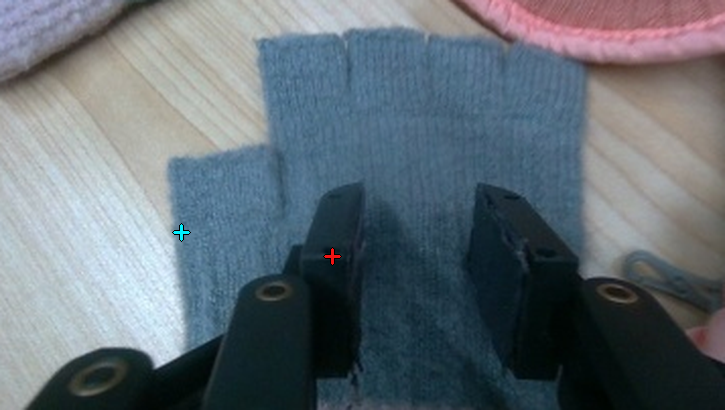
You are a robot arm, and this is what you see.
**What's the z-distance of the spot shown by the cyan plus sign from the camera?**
12.2 centimetres

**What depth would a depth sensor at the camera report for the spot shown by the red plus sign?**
6.9 centimetres

